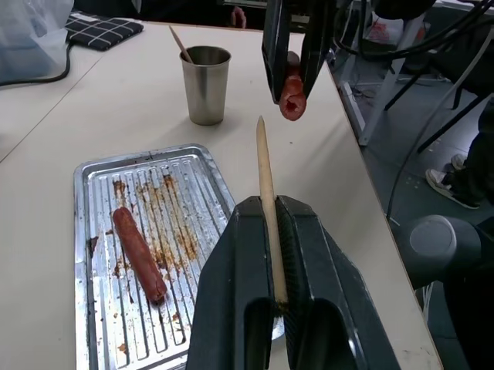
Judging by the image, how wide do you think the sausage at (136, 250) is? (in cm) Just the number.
1.7

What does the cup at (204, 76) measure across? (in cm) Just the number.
5.3

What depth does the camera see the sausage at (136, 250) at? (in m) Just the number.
0.246

